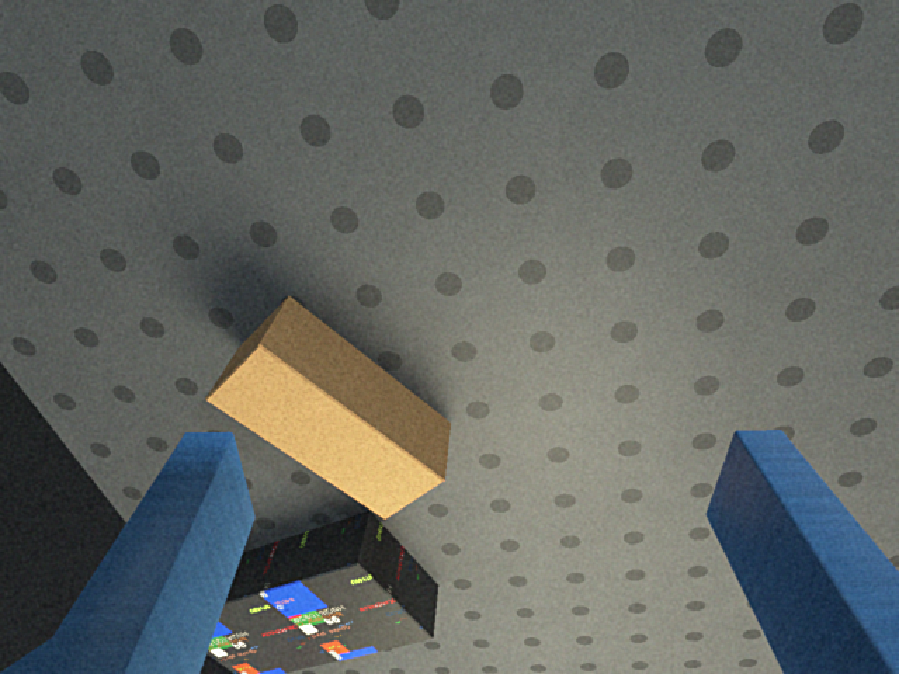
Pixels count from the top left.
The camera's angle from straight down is 34°.
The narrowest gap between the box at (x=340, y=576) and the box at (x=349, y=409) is 4.5 cm.
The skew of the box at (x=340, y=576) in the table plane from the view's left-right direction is 30°.
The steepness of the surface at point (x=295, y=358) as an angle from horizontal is 90°.
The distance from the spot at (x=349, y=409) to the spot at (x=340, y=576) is 12.2 cm.
